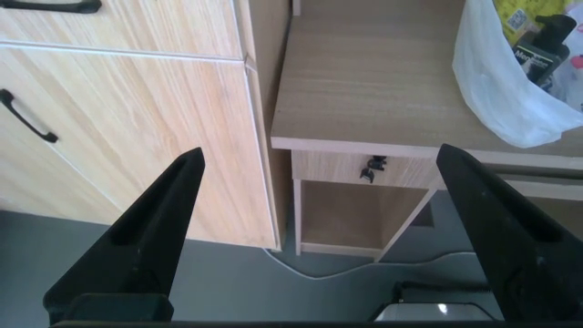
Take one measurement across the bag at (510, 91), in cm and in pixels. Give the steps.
Actual size ≈ 22.2 cm
Opposite edges: (459, 28), (551, 141)
Size in the image = √((551 - 459)² + (141 - 28)²) = 146 px
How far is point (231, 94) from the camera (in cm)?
42.2
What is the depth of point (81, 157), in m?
0.629
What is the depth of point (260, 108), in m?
0.459
